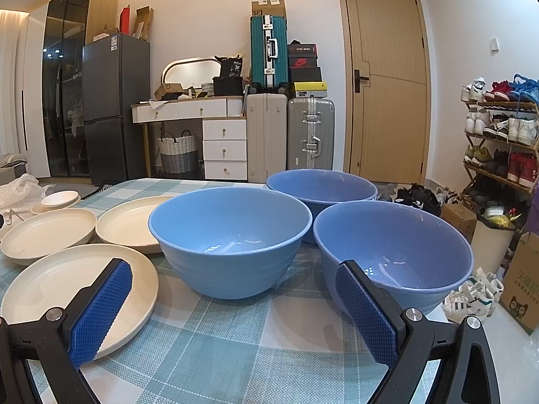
Q: the large blue bowl located at (229, 242) how wide
Use a full sentence.
A: For the large blue bowl located at (229, 242), the width is 11.6 centimetres.
Q: Need depth of the large blue bowl located at (229, 242) from the camera. Use a full sentence.
A: The large blue bowl located at (229, 242) has a depth from the camera of 31.1 centimetres.
Q: Now find how far the beige plate located at (52, 231) is from the large blue bowl located at (229, 242). Use a full sentence.
A: The distance from the large blue bowl located at (229, 242) to the beige plate located at (52, 231) is 34.2 centimetres.
